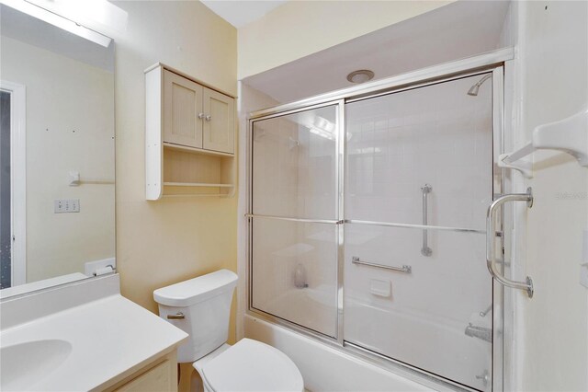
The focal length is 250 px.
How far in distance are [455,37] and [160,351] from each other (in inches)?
78.1

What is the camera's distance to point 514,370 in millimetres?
1011

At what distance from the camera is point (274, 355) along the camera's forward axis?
1336 millimetres

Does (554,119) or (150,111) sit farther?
(150,111)

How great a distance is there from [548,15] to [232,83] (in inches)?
66.5

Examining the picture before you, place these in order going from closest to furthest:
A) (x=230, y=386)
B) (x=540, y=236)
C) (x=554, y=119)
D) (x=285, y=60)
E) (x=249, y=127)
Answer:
1. (x=554, y=119)
2. (x=540, y=236)
3. (x=230, y=386)
4. (x=285, y=60)
5. (x=249, y=127)

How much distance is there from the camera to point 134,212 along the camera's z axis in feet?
4.28

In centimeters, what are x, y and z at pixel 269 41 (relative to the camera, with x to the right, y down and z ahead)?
(-17, -106, 171)

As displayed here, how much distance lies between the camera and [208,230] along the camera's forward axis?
1.70 meters

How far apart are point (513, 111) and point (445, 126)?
740 millimetres

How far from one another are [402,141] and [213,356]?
193 centimetres

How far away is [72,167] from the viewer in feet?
3.54

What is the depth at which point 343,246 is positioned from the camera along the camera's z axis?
64.5 inches

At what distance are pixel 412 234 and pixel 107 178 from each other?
200cm

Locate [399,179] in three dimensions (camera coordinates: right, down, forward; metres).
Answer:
(0.83, -0.13, 1.96)

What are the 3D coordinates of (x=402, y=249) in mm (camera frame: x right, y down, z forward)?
(862, 426, 1965)

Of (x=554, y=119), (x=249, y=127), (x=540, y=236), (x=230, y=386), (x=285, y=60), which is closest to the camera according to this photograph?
(x=554, y=119)

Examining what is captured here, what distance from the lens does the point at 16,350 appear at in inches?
31.4

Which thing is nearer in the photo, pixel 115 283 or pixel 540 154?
pixel 540 154

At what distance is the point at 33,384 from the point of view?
0.79 metres

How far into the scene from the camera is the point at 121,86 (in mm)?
1243

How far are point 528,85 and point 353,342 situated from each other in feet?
5.13

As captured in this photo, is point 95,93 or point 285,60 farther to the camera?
point 285,60
